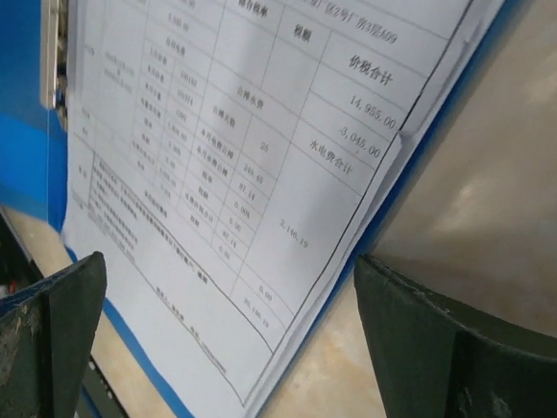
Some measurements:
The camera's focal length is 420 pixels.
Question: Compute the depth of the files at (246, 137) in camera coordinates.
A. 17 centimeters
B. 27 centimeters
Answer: A

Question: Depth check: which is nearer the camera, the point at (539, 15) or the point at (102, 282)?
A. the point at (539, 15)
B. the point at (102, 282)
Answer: A

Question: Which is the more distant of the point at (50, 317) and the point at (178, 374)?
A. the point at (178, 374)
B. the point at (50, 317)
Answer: A

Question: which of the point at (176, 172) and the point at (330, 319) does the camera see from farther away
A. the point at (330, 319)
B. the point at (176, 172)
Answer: B

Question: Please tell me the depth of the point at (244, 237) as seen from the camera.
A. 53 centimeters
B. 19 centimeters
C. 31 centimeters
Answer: B

